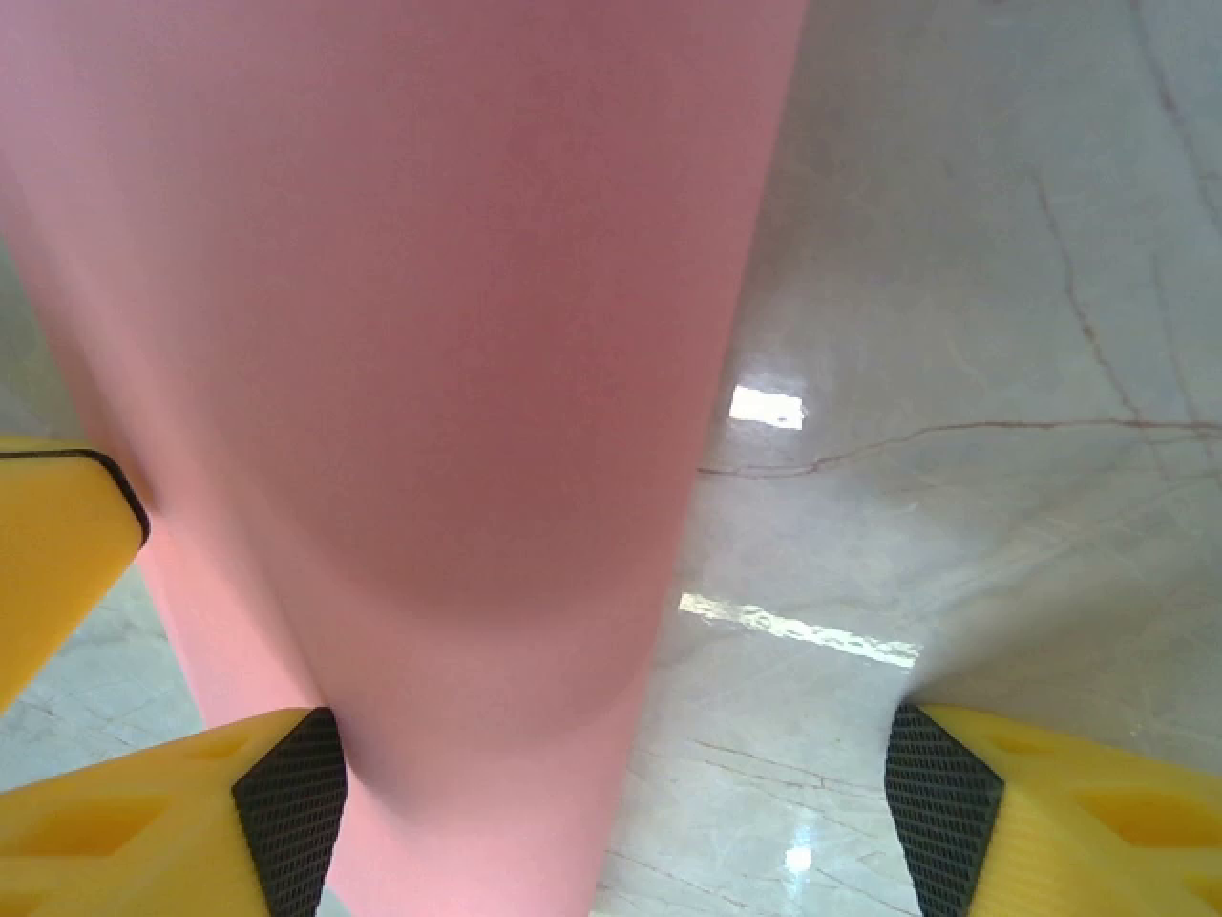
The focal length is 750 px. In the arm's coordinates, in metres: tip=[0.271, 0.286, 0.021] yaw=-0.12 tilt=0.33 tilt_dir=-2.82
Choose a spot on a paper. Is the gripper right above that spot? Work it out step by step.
Paper: pixel (421, 381)
Spot straight below the gripper: (637, 677)
Gap right in the picture ≈ -0.024 m
Gap up in the picture ≈ 0.042 m
Picture right, in the arm's axes = (cos(yaw), sin(yaw)) = (cos(-0.12), sin(-0.12)) = (0.993, -0.120)
Picture up, in the arm's axes = (-sin(yaw), cos(yaw)) = (0.120, 0.993)
Move = gap right * picture right + gap up * picture up = -0.024 * (0.993, -0.120) + 0.042 * (0.120, 0.993) = (-0.019, 0.045) m
Target = tip + move = (0.271, 0.286) + (-0.019, 0.045) = (0.252, 0.331) m
Distance to move = sqrt((-0.019)^2 + 0.045^2) = 0.049 m
Lined up (within 0.02 m)? 0.049 >= 0.02, so no
